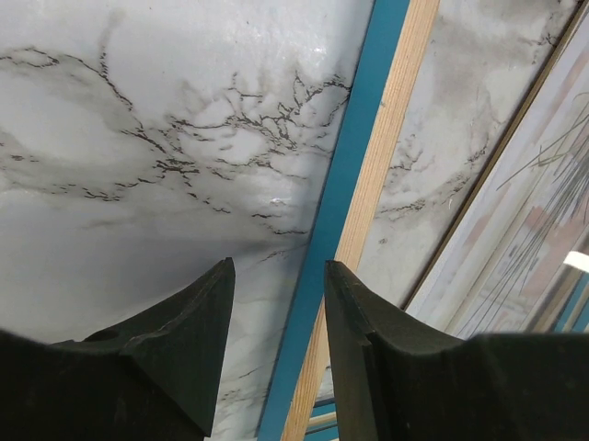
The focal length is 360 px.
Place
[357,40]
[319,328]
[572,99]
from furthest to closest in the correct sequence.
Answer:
[572,99] > [319,328] > [357,40]

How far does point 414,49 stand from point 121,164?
114mm

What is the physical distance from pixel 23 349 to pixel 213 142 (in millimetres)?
103

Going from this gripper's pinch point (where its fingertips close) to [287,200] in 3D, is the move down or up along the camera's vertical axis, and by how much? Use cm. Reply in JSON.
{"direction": "up", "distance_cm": 2.9}

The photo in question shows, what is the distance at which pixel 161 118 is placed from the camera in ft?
0.40

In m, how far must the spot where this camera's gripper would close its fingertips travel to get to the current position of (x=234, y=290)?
0.02

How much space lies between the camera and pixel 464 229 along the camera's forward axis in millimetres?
219

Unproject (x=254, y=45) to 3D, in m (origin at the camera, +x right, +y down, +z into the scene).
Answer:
(-0.015, -0.063, 0.126)

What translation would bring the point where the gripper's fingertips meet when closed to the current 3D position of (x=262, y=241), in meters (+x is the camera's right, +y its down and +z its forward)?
(-0.009, -0.012, 0.009)

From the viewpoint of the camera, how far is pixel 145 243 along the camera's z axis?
5.27 inches

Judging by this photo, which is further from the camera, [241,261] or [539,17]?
[539,17]

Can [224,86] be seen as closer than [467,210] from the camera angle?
Yes

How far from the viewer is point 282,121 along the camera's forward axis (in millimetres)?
142

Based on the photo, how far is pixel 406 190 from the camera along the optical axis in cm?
18.9

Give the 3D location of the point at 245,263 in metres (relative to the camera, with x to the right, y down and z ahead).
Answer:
(-0.023, 0.017, 0.158)

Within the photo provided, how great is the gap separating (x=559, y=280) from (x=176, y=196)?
341 millimetres

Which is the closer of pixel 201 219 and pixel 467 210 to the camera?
pixel 201 219

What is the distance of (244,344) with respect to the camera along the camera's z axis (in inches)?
6.92

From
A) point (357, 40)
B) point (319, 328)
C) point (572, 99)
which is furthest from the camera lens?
point (572, 99)

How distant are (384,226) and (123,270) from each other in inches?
4.96

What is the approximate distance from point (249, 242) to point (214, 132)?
49mm

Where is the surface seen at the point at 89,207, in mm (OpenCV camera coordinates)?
(-70, -6, 120)

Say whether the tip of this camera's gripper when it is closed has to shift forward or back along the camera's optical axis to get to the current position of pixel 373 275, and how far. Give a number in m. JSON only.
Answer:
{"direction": "forward", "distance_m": 0.053}

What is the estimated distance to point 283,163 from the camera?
149 millimetres

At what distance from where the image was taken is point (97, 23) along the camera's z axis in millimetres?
103

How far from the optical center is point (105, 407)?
55 millimetres

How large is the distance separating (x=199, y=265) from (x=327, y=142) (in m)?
0.07
